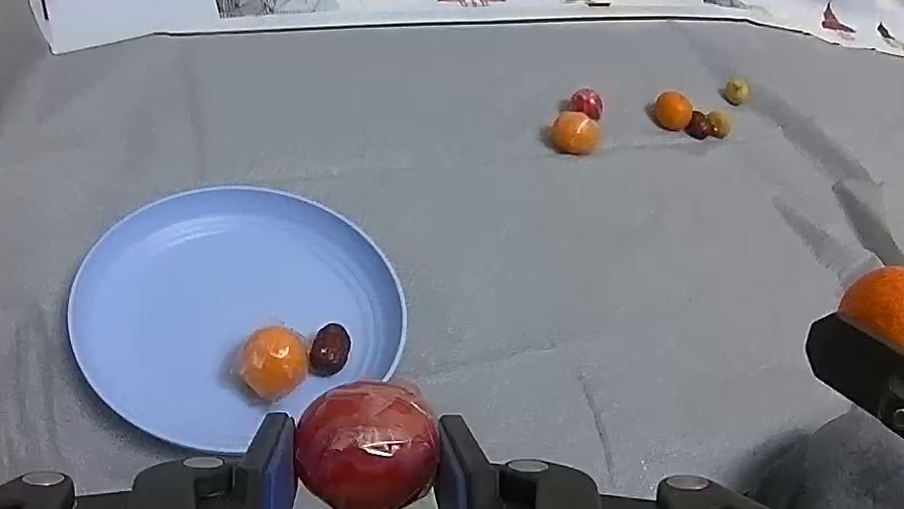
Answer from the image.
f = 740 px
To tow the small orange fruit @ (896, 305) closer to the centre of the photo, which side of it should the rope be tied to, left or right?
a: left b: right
a
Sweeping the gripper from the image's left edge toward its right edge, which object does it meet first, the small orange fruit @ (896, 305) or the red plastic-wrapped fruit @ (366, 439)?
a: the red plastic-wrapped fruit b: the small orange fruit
a
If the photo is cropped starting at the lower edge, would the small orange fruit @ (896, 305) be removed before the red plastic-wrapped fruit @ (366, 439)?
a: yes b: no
b
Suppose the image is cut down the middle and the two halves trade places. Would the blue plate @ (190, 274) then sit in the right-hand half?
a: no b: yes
b
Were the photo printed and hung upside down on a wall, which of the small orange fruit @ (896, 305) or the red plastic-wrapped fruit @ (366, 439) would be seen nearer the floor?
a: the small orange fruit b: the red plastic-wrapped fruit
a
